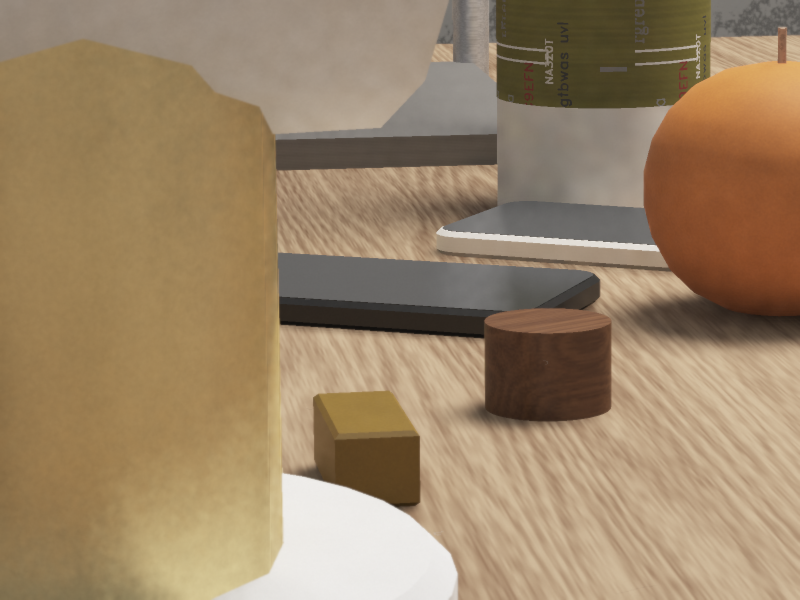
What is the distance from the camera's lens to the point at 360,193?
1100 millimetres

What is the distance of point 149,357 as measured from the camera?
1.492 feet

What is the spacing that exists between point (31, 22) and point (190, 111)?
31mm

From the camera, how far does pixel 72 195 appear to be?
44.4 centimetres

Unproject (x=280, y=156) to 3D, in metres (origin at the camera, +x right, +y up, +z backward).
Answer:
(-0.047, 0.056, -1.158)

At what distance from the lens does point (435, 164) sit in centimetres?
116.5

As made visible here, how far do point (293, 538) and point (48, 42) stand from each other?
10.7 cm

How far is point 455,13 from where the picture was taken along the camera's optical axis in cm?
141.1

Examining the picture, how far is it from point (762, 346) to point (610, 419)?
0.098m

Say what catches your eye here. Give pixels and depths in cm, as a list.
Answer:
- cylinder (547, 364): 73.4 cm

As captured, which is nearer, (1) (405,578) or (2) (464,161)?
(1) (405,578)

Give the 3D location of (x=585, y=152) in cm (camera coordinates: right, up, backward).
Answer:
(6.4, 5.1, -102.4)

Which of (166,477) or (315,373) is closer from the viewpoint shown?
(166,477)

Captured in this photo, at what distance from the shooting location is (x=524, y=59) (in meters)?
1.030

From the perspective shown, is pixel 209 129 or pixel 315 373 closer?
pixel 209 129

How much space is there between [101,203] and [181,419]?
3.7 centimetres

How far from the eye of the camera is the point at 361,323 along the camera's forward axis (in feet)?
2.784

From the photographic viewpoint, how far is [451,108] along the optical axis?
4.083 feet
